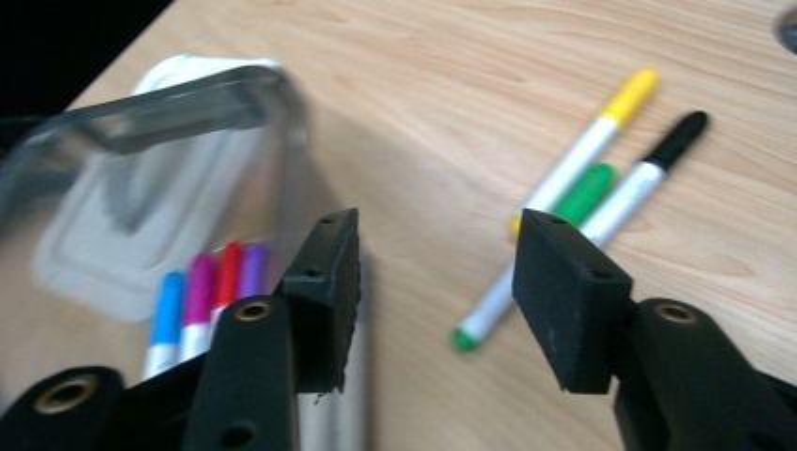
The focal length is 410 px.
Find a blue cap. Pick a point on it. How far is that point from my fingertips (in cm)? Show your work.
Where the fingertips would meet: pixel (429, 256), depth ≈ 11.2 cm
Blue cap: pixel (170, 301), depth ≈ 25.4 cm
Forward = object depth − fingertip depth = 25.4 − 11.2 = 14.2 cm
Right of the fingertips ≈ -15.1 cm
Down from the fingertips ≈ 3.9 cm
Total distance = √(forward² + right² + down²) = √(14.2² + (-15.1)² + 3.9²) = 21.1 cm
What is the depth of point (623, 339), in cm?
7.1
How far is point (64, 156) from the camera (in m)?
0.21
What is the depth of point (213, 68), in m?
0.38
